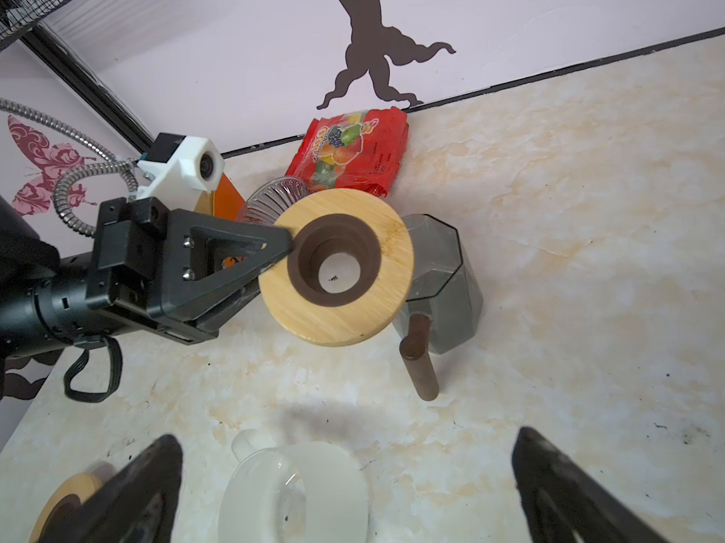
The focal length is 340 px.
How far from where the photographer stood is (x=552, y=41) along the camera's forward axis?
46.7 cm

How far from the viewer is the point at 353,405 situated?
34.2 centimetres

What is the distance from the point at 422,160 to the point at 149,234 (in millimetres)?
371

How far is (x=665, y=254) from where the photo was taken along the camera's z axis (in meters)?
0.303

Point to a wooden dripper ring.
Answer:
(378,293)

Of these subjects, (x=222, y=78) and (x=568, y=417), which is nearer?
(x=568, y=417)

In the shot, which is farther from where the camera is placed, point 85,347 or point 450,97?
point 450,97

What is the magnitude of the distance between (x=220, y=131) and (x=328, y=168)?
1.261 ft

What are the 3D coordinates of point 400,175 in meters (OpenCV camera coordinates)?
(0.053, -0.130, 0.479)

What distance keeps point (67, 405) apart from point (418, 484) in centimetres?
55.5

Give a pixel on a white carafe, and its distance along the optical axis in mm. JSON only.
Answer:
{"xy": [295, 502], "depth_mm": 316}

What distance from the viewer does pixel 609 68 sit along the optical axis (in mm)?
427

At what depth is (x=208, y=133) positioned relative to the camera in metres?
0.729

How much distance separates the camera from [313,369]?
14.93 inches

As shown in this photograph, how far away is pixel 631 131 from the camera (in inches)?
14.68

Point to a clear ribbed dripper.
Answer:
(275, 197)

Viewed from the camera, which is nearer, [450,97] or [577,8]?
[577,8]

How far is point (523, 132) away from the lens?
0.430 m

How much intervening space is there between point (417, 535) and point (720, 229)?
342 millimetres

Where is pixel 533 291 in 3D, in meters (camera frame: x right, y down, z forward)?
(0.161, 0.017, 0.329)
